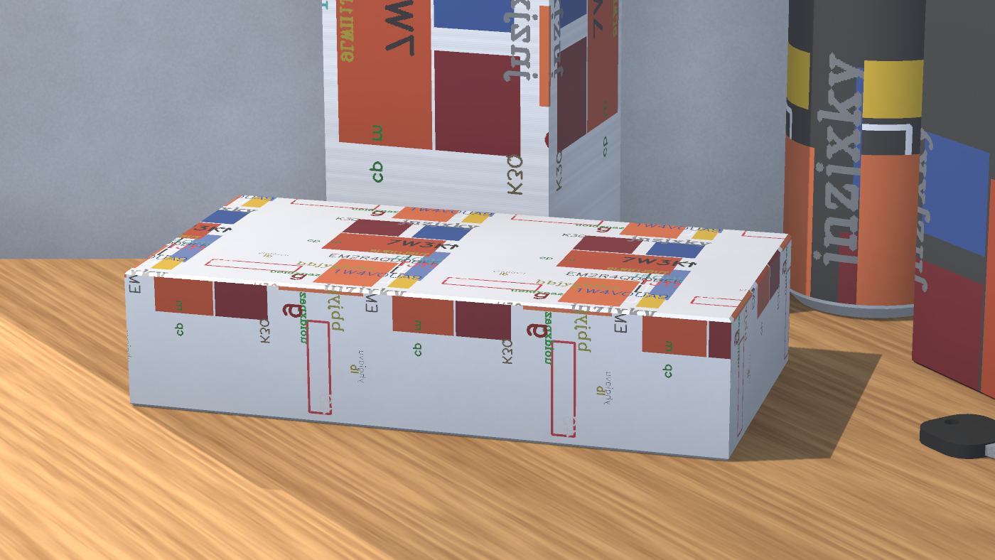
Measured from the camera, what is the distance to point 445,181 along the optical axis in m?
0.785

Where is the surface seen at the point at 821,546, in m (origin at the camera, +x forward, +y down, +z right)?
(0.638, 0.062, 0.075)

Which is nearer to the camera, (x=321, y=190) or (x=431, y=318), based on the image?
(x=431, y=318)

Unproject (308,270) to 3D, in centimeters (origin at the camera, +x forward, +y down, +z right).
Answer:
(72.5, -0.3, -4.9)

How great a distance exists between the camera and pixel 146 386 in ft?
2.402

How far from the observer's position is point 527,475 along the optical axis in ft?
2.242

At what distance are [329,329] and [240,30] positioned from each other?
0.168 meters

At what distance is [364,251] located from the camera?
29.21 inches

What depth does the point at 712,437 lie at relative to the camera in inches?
27.22

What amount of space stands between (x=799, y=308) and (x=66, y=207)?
23.2 centimetres

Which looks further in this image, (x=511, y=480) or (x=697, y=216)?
(x=697, y=216)

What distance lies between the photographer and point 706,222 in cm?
86.6

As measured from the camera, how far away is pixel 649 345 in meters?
0.689

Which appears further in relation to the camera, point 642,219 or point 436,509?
point 642,219

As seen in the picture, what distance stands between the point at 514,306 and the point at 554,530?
72mm

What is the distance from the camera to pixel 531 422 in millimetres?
704

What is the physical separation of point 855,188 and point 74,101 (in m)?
0.244

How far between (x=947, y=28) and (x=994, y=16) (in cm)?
2.1

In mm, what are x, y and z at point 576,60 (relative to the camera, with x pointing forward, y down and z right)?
(787, -62, 23)

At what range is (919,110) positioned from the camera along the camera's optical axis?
0.787 meters

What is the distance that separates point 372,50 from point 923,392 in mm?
182
